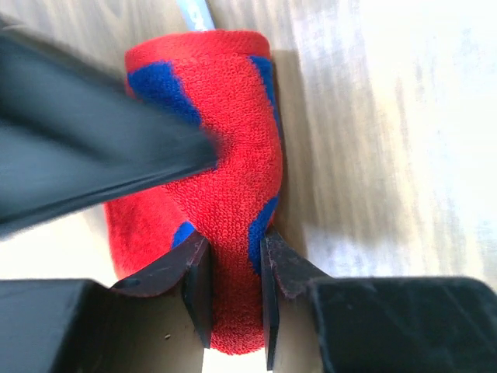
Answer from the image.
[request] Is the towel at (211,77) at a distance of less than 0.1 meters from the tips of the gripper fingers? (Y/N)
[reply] Y.
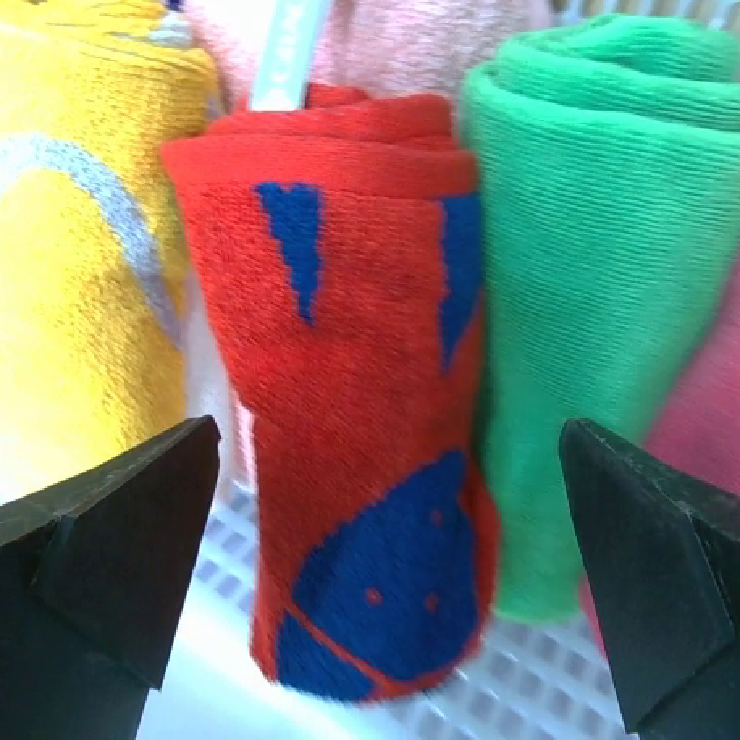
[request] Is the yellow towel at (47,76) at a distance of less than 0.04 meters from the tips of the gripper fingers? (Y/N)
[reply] N.
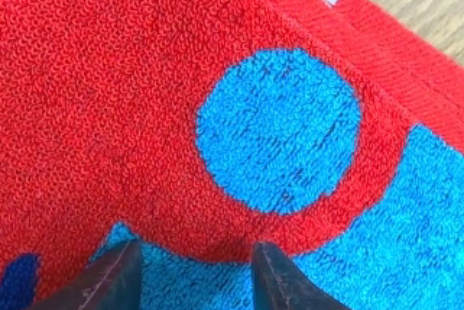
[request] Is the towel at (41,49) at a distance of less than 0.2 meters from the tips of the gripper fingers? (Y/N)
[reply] Y.
